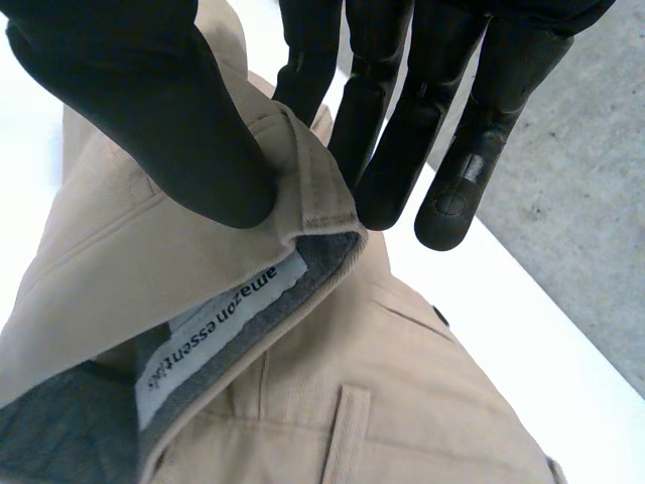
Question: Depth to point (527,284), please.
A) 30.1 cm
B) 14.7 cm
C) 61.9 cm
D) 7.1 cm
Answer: C

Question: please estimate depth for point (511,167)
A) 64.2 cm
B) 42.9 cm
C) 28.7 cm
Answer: A

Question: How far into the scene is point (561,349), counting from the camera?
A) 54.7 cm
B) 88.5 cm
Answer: A

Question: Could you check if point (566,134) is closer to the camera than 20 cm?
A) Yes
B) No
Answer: B

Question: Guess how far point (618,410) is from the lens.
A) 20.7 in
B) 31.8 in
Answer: A

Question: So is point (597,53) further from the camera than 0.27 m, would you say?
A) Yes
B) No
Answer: A

